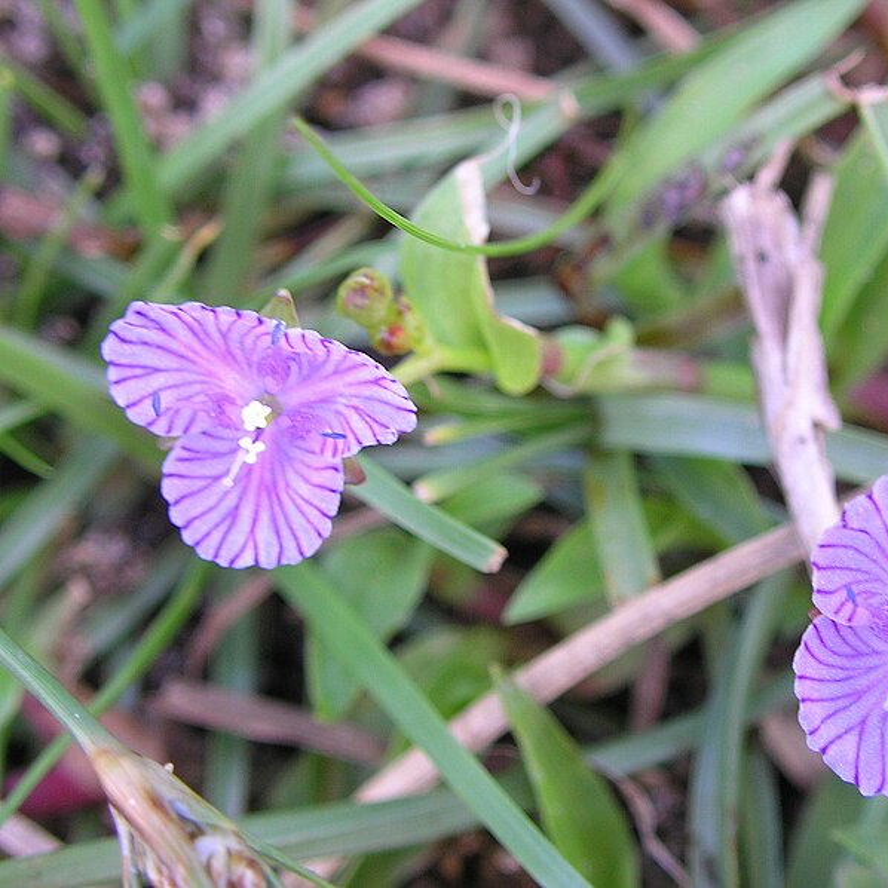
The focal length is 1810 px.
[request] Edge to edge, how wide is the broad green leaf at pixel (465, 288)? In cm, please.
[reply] 0.4 cm, roughly.
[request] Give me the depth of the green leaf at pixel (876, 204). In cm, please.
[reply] I'd estimate 10.2 cm.
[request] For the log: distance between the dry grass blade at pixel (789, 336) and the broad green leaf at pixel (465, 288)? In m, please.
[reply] Somewhere around 0.018 m.
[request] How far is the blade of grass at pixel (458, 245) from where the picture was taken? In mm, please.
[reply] 85 mm from the camera.
